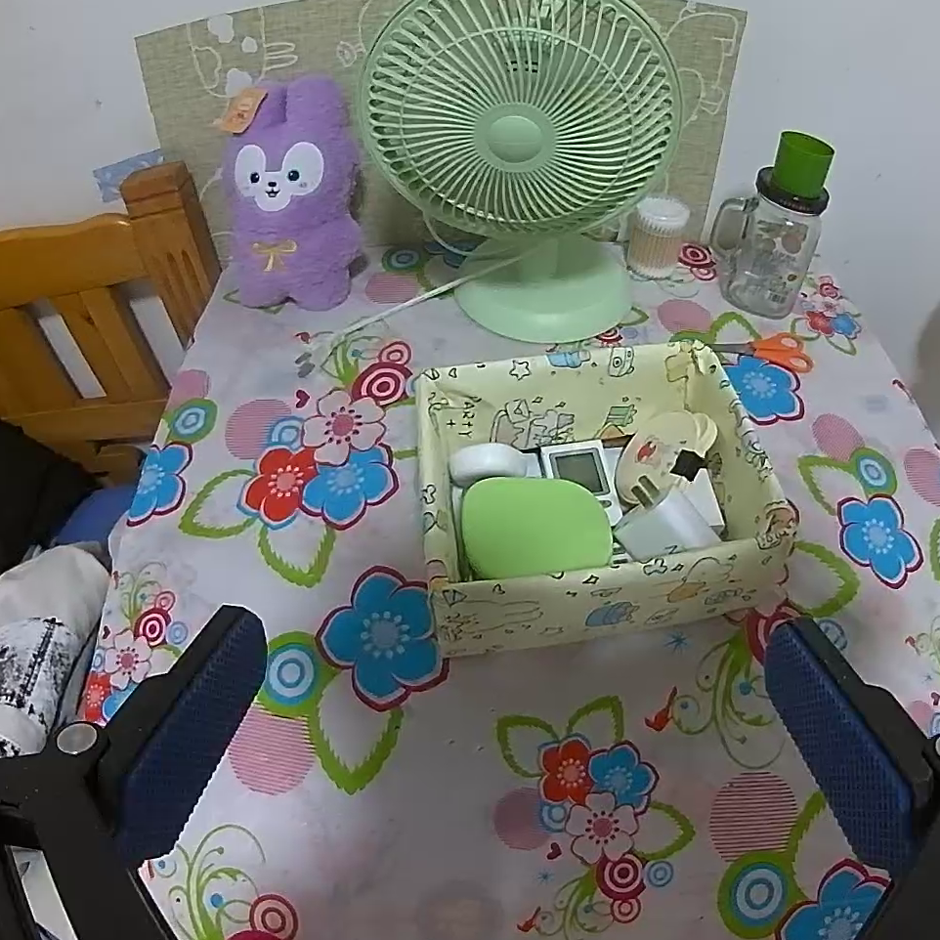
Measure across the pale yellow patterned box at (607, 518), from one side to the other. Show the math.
True size: about 17.4 cm
Edge pixels: (585, 350), (622, 630)
Size in pixels = sqrt((622 - 585)^2 + (630 - 350)^2) = 282 px
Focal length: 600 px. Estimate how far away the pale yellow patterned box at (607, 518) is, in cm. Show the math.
Distance = focal length * true size / size in pixels = 600 * 17.4 / 282 = 37.0 cm
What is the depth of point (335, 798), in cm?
28.9
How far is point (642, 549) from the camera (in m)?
0.35
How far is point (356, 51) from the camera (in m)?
0.46
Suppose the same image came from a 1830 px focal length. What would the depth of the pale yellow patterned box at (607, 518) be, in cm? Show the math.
Distance = focal length * true size / size in pixels = 1830 * 17.4 / 282 = 112.9 cm
